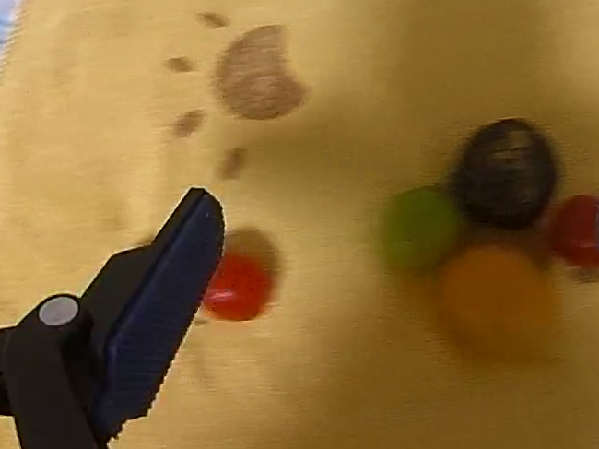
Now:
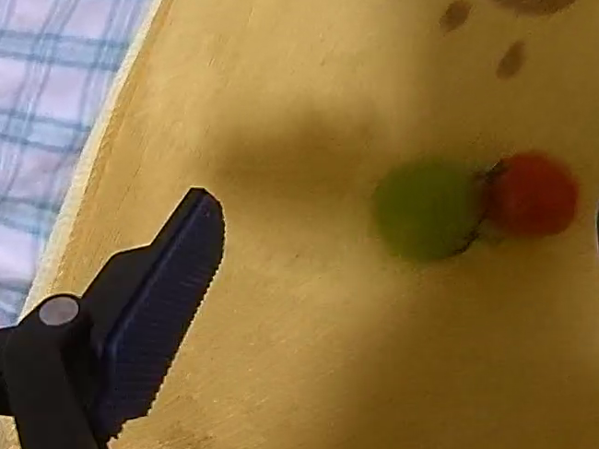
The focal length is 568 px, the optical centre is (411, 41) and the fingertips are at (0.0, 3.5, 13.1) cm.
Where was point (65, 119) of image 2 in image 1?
out of view
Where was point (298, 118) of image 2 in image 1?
[68, 211]
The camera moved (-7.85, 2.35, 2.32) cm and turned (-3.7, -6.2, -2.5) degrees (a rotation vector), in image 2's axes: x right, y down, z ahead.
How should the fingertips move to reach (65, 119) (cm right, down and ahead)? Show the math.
Same point in image 1: out of view, so can't triangulate
Estimated depth ~ 18.4 cm
Right of the camera ~ -13.0 cm
Down from the camera ~ 2.9 cm
Offset = (right, down, depth) - fingertips = (-13.0, 2.9, 18.4) - (0.0, 3.5, 13.1) = (-13.0, -0.6, 5.3) cm
Between the fingers? no
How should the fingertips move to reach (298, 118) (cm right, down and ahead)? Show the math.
Same point in image 1: (68, 211)
Lens distortion: too large to triangulate
Estimated depth ~ 17.8 cm
Right of the camera = (x - centre x) * depth / focal length = (298 - 411) * 17.8 / 568 = -3.5 cm
Down from the camera = (y - centre y) * depth / focal length = (118 - 41) * 17.8 / 568 = 2.4 cm
Offset = (right, down, depth) - fingertips = (-3.5, 2.4, 17.8) - (0.0, 3.5, 13.1) = (-3.5, -1.1, 4.7) cm
Between the fingers? no
